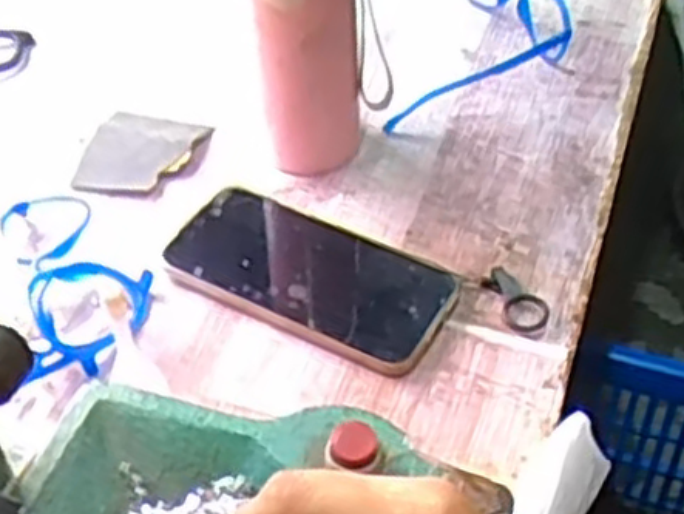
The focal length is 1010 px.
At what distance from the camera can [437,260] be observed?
58.1 centimetres

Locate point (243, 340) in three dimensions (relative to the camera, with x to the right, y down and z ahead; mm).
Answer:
(-53, 45, 547)

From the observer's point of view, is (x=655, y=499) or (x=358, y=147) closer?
(x=358, y=147)

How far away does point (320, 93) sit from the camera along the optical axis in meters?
0.611

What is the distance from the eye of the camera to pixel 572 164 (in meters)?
0.647

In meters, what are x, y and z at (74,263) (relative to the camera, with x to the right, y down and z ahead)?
(-0.148, 0.003, 0.566)

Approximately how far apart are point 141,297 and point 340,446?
0.681 ft

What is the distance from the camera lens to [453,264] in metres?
0.579

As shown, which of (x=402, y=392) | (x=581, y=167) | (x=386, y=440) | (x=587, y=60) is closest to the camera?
(x=386, y=440)

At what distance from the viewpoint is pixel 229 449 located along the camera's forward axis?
0.418m

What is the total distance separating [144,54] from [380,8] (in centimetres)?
18.0

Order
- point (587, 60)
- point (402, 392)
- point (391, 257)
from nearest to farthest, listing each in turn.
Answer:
1. point (402, 392)
2. point (391, 257)
3. point (587, 60)

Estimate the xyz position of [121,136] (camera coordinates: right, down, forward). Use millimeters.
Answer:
(-144, -79, 663)

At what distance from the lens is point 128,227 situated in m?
0.594

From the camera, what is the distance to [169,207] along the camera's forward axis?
0.626 meters

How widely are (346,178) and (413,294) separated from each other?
0.117 m

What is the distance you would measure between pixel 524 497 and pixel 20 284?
11.25 inches

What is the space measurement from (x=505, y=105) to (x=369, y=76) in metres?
0.117

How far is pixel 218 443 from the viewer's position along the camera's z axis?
42.0 centimetres

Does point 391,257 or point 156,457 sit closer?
point 156,457

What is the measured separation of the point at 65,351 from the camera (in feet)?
1.724

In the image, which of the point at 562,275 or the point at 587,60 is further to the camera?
the point at 587,60

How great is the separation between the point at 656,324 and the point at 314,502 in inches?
54.52
